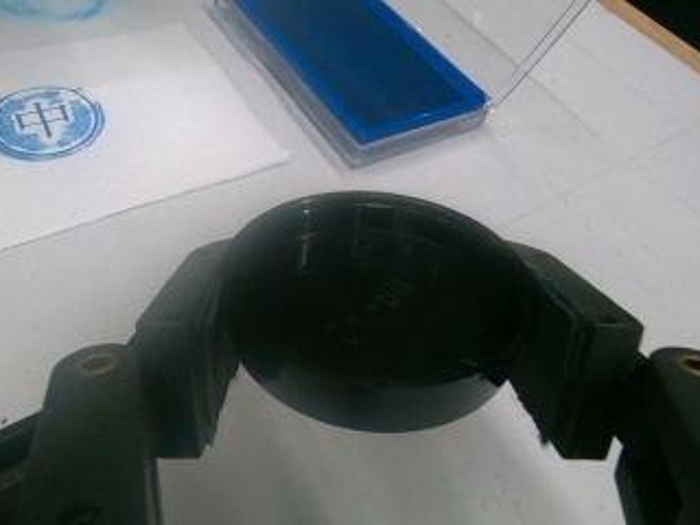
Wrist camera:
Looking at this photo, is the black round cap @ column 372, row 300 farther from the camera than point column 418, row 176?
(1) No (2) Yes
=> 1
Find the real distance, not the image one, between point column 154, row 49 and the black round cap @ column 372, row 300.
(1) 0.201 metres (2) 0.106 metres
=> 1
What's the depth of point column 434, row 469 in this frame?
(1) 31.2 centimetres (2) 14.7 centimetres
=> 2
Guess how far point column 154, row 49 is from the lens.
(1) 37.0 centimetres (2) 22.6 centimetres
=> 2
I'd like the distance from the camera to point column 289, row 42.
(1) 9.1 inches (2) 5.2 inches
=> 1
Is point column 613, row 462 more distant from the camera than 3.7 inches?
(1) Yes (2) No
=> 1
